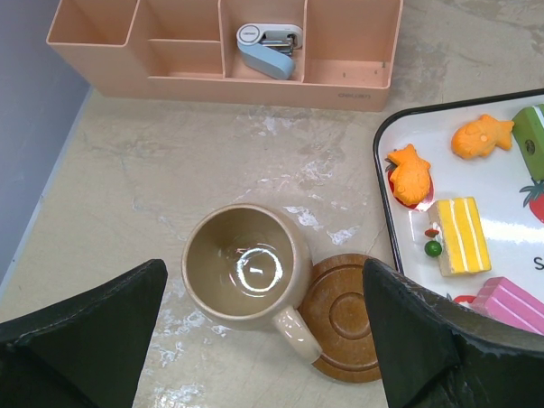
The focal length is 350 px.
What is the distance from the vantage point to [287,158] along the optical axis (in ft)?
1.20

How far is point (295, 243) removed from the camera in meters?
0.25

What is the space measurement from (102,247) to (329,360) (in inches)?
9.92

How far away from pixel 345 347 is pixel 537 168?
0.24m

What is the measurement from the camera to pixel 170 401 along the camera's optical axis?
12.42 inches

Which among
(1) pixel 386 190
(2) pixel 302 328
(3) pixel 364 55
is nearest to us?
(2) pixel 302 328

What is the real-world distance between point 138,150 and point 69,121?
131 millimetres

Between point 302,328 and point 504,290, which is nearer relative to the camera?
point 302,328

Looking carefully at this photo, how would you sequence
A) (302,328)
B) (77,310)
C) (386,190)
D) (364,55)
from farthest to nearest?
1. (364,55)
2. (386,190)
3. (302,328)
4. (77,310)

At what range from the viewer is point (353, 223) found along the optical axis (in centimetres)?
33.7

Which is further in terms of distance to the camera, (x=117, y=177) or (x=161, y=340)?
(x=117, y=177)

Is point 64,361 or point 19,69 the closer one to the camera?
point 64,361

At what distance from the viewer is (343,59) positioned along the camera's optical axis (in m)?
0.38

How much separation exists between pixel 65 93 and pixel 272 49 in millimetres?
273

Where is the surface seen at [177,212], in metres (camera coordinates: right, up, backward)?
(-0.098, -0.009, -0.365)

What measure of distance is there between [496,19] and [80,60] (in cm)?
44.4

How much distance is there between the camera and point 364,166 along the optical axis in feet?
1.15

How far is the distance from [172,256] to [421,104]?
300 millimetres

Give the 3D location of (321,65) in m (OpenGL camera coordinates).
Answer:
(0.055, 0.153, -0.386)

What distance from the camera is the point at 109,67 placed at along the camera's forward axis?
0.36 meters

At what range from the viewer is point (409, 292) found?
101mm

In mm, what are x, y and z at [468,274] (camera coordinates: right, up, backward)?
(170, -61, -296)

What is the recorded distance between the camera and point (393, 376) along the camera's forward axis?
107 millimetres
